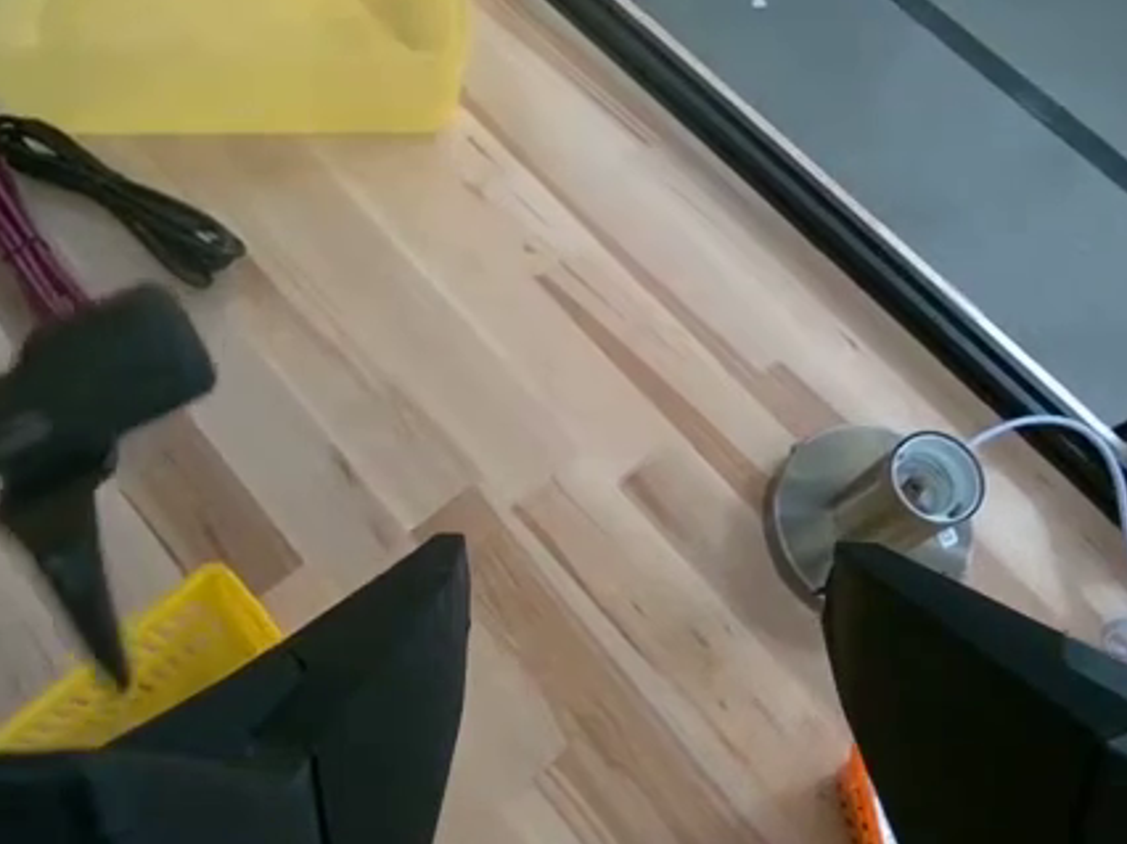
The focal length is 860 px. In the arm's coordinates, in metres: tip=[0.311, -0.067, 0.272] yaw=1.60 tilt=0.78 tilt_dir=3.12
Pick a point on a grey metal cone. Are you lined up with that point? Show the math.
Grey metal cone: at (879, 501)
Spot straight below the gripper: (561, 735)
Error right in the image ~ 0.135 m
Error up in the image ~ 0.093 m
Image right, in the arm's axes = (cos(yaw), sin(yaw)) = (cos(1.60), sin(1.60)) = (-0.029, 1.000)
Image up, in the arm's axes = (-sin(yaw), cos(yaw)) = (-1.000, -0.029)
Move = error right * image right + error up * image up = 0.135 * (-0.029, 1.000) + 0.093 * (-1.000, -0.029) = (-0.097, 0.132) m
New position = tip + move = (0.311, -0.067) + (-0.097, 0.132) = (0.214, 0.065) m
Length of the move = sqrt((-0.097)**2 + 0.132**2) = 0.164 m
Lined up (within 0.02 m)? 0.164 >= 0.02, so no
